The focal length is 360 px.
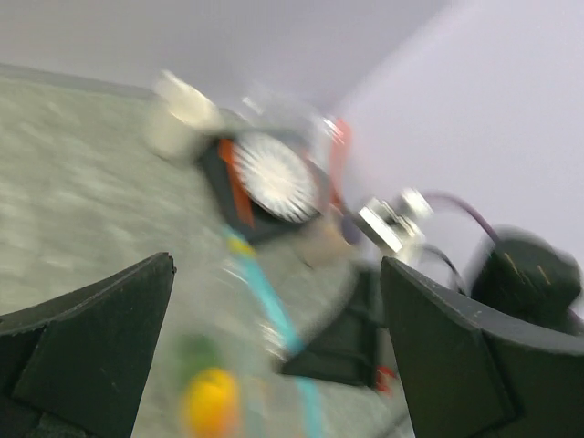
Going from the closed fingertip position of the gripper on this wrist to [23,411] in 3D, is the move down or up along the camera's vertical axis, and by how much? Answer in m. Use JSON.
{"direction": "down", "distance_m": 0.019}

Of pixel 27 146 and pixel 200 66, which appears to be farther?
pixel 200 66

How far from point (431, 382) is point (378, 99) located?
0.818 meters

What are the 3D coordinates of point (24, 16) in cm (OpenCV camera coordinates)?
(-35.6, -27.3, 47.3)

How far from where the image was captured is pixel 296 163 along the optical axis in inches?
32.82

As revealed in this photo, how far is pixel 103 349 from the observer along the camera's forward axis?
0.095 metres

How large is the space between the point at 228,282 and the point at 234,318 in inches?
2.36

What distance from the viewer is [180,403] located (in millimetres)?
470

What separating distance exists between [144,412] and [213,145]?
1.555 ft

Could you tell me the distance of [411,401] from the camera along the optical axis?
110mm

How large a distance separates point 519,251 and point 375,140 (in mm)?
613

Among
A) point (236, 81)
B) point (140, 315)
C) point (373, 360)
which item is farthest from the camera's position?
point (236, 81)

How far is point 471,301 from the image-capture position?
0.317 feet

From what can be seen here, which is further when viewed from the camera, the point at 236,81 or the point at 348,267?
the point at 348,267

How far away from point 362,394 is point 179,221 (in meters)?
0.467

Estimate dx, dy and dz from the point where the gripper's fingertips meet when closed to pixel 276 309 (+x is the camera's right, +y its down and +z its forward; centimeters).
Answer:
(-1.9, 13.9, 48.3)

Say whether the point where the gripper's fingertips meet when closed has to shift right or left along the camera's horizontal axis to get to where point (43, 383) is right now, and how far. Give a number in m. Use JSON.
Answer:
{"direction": "left", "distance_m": 0.044}

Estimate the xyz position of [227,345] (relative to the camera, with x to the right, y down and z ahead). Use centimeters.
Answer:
(-9.7, 19.1, 54.8)

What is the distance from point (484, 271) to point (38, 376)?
0.289 m

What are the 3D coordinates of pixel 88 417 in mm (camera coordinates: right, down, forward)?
(-51, 49, 89)

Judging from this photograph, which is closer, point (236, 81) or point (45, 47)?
point (45, 47)

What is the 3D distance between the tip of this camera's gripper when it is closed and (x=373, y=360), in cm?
18.4

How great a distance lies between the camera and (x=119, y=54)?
1.899 ft

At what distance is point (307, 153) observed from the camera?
82.7cm

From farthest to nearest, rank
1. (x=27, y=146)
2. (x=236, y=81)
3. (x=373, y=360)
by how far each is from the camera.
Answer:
(x=236, y=81) > (x=27, y=146) > (x=373, y=360)

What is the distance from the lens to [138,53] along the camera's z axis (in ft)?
1.933

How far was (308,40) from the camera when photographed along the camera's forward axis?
2.253ft
